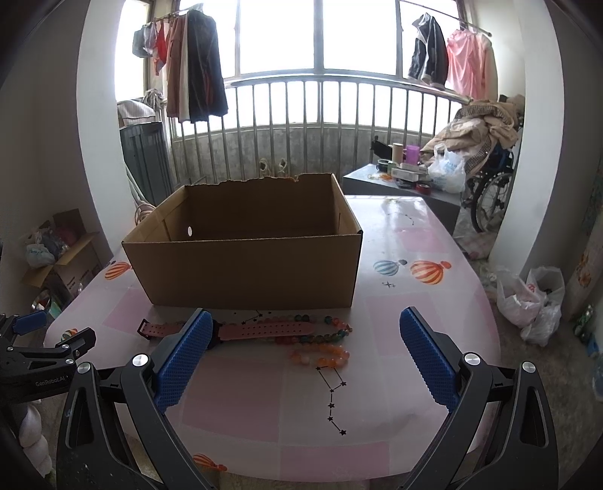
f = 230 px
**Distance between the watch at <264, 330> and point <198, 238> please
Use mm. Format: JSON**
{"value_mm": 277}

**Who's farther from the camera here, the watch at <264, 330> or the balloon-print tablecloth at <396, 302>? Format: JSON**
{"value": "balloon-print tablecloth"}

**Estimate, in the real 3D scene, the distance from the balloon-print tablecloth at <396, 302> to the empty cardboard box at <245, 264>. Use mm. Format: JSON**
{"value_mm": 201}

